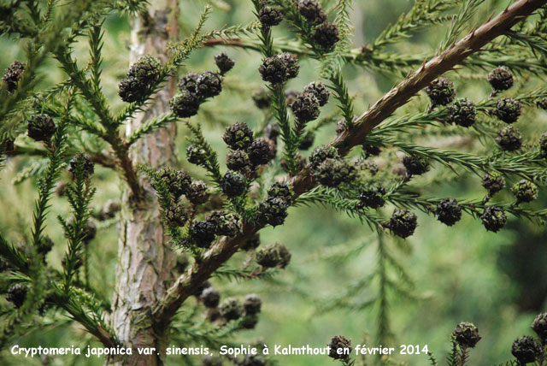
From the camera, how far is the dark cone cluster at (140, 79) in mm?
371 mm
Would you say the surface at (49, 180) or the surface at (149, 307) is farther from the camera?
the surface at (149, 307)
The surface at (464, 107): less than 800 mm from camera?
yes
So how far away from us is the surface at (238, 163) in this picture in mm?
356 mm
what is distance between the surface at (149, 307) and the dark cone cluster at (140, 79)
Measure in mm.
166 mm
